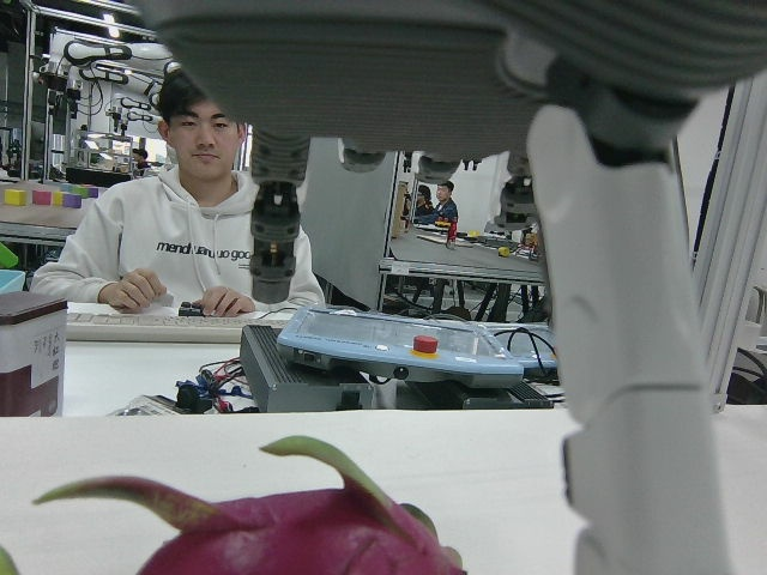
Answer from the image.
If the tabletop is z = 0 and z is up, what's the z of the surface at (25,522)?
0.0 centimeters
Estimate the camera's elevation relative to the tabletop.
21.5 centimeters
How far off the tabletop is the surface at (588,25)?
23.6 centimeters
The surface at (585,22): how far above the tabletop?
23.6 centimeters
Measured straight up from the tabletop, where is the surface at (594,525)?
17.2 centimeters
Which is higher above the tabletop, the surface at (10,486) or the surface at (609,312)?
the surface at (609,312)
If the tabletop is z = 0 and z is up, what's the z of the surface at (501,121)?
22.7 centimeters
